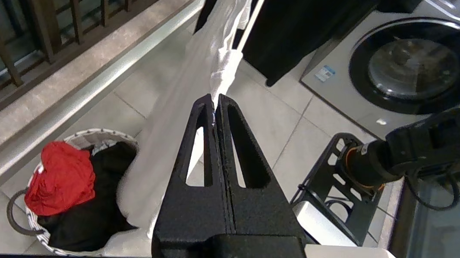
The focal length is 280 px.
### To pick up the red cloth @ (61, 187), how wide is it across?
0.175 m.

### Camera distance of the red cloth @ (61, 187)?
0.764 m.

### Which one is more in the foreground, the black garment @ (82, 228) or the laundry basket @ (101, 138)?
The black garment.

